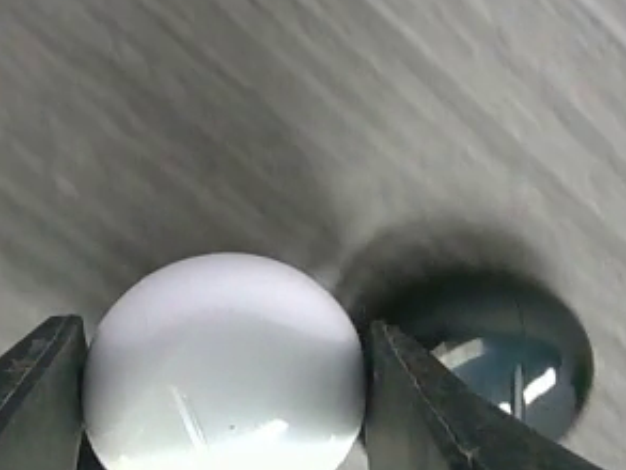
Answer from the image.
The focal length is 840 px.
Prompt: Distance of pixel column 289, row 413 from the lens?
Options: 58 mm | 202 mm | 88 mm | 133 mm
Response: 133 mm

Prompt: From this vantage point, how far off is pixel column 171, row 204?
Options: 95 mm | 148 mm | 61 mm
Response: 148 mm

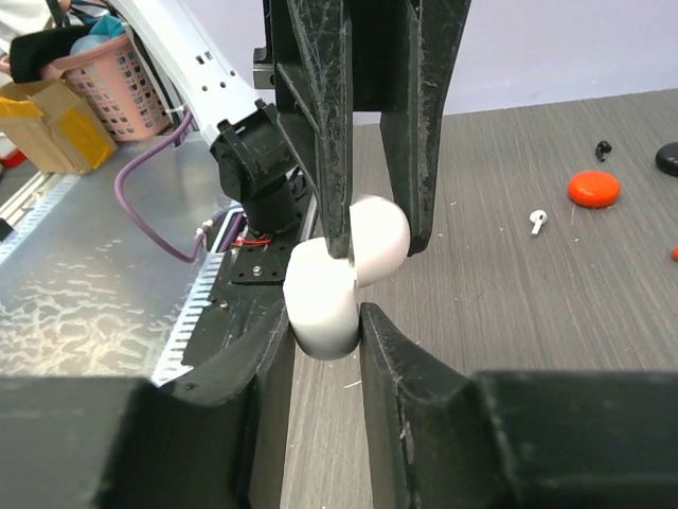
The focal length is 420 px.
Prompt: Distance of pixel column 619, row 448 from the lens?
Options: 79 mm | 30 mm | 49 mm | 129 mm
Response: 30 mm

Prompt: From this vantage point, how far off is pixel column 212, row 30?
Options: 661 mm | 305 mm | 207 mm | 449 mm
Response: 661 mm

